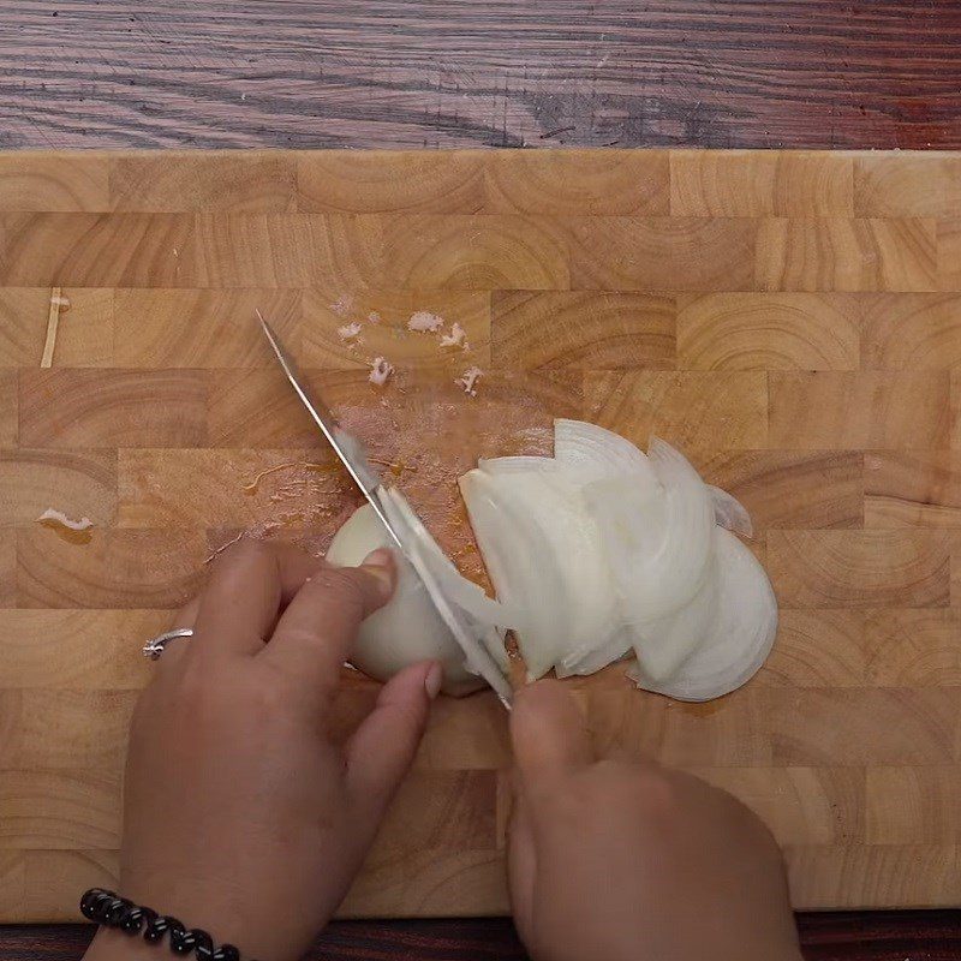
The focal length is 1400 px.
The camera sees the knife near (378, 500) at a depth of 506 mm.
